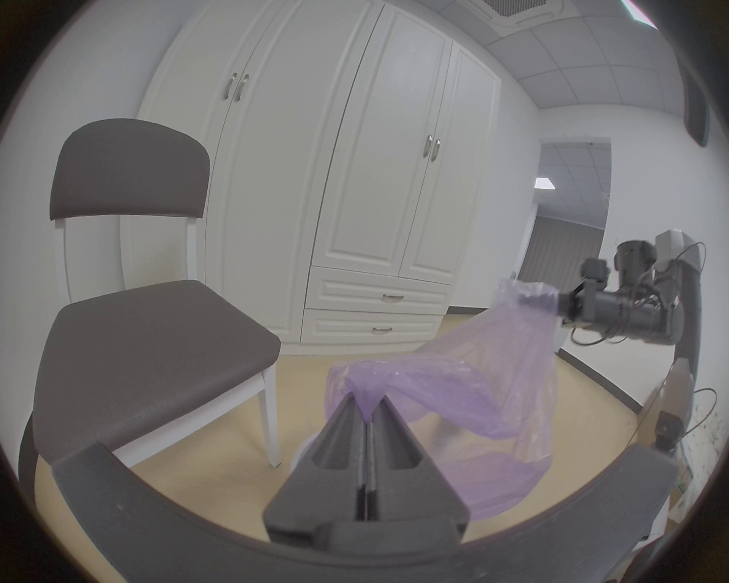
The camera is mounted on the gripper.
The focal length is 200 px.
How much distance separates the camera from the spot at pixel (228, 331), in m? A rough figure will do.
Roughly 0.27 m from the viewpoint.

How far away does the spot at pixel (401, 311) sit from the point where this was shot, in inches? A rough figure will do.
It's roughly 39 in from the lens.

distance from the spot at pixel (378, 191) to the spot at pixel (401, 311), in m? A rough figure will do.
Around 0.58 m.

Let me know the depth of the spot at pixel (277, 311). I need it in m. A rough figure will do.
The spot at pixel (277, 311) sits about 0.77 m away.

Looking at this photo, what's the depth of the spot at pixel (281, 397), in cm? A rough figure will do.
I'd say 64 cm.

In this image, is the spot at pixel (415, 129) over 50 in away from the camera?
No.

